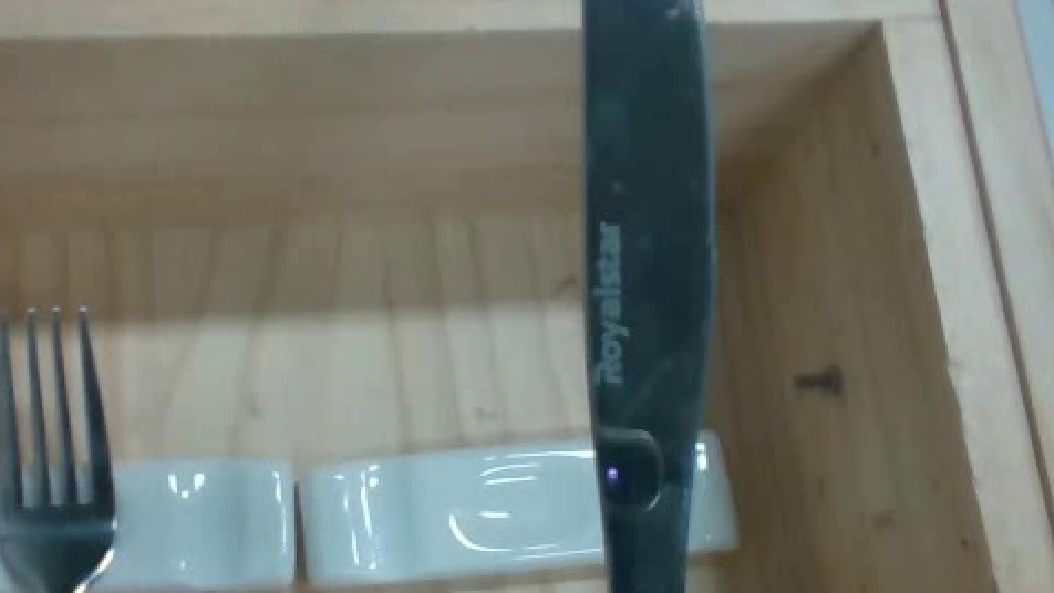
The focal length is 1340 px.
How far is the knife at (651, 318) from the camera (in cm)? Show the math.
Real span ≈ 1.5 cm
Opposite edges: (585, 320), (711, 318)
Span in pixels = sqrt((711 - 585)^2 + (320 - 318)^2) = 126 px
Distance = focal length * real span / span in pixels = 1340 * 1.5 / 126 = 16.0 cm
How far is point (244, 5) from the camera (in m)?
0.30
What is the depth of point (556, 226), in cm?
38.7
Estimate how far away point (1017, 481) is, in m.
0.28
